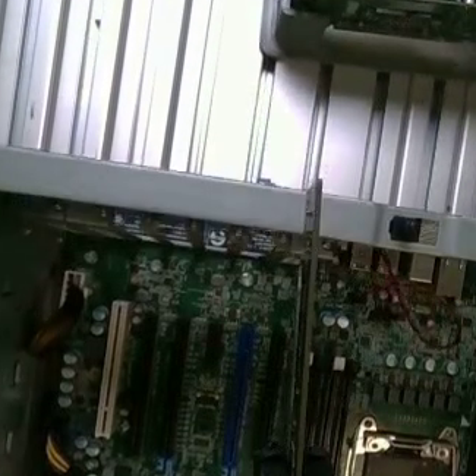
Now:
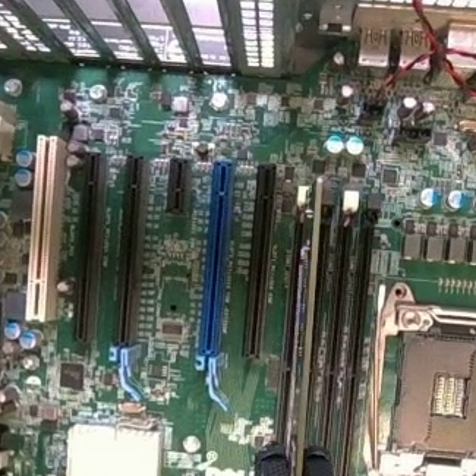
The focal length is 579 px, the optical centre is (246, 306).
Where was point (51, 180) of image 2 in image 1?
[122, 334]
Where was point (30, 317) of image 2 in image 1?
[98, 434]
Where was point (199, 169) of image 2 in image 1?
[229, 327]
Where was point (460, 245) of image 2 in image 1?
[411, 392]
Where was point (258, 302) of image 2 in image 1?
[267, 426]
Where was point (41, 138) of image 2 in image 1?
[116, 303]
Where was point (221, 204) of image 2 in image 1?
[245, 357]
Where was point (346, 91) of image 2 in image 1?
[339, 284]
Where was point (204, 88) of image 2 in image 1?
[235, 268]
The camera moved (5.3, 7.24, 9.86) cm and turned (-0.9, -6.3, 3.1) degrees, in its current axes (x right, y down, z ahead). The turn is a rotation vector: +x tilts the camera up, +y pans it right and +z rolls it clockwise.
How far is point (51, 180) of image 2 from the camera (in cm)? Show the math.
Same point in image 1: (122, 334)
Lens distortion: small
Without the rotation = (122, 334) rotated by (0.9, 6.3, -3.1) degrees = (189, 329)
Shift in y = 329 - 180 = 149 px
Pixels from centre = 329 - 306 = 23 px
Depth = (focal length * move down - pixels from centre * move ahead) / shift = (579 * 7.24 - 23 * 9.86) / 149 = (4191.96 - 226.78) / 149 = 3965.18 / 149 = 26.6 cm
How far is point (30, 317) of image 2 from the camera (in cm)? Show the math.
Same point in image 1: (98, 434)
Lens distortion: small
Without the rotation = (98, 434) rotated by (0.9, 6.3, -3.1) degrees = (171, 428)
Shift in x = 171 - 30 = 141 px
Pixels from centre = 171 - 246 = -75 px
Depth = (focal length * move right - pixels from centre * move ahead) / shift = (579 * 5.3 - (-75) * 9.86) / 141 = (3068.7 - (-739.5)) / 141 = 3808.2 / 141 = 27.0 cm
